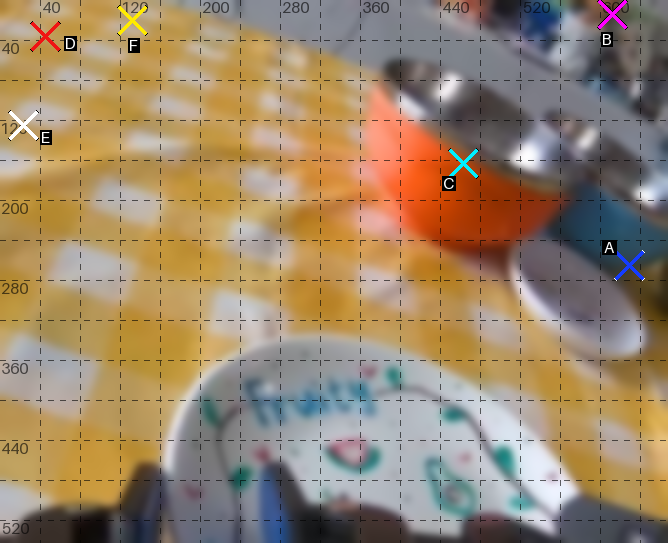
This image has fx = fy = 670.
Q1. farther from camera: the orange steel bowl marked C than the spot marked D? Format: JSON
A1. {"result": false}

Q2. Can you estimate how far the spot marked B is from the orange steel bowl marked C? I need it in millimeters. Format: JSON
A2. {"result_mm": 1611}

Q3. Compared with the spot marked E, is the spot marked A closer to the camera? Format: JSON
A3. {"result": false}

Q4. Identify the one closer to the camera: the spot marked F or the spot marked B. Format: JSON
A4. {"result": "spot marked F"}

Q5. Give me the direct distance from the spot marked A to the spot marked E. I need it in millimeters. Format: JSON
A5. {"result_mm": 350}

